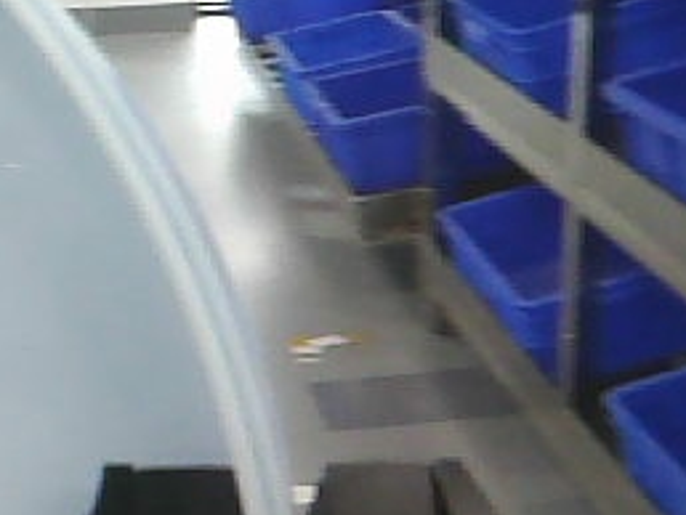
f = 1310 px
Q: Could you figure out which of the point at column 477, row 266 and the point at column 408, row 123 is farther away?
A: the point at column 408, row 123
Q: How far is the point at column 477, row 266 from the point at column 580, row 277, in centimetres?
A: 37 cm
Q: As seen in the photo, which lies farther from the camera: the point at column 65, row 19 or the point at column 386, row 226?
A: the point at column 386, row 226
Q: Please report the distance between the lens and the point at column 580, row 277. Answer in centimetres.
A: 187 cm
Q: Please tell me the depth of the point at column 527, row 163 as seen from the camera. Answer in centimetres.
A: 199 cm
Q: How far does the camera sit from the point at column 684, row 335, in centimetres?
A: 213 cm
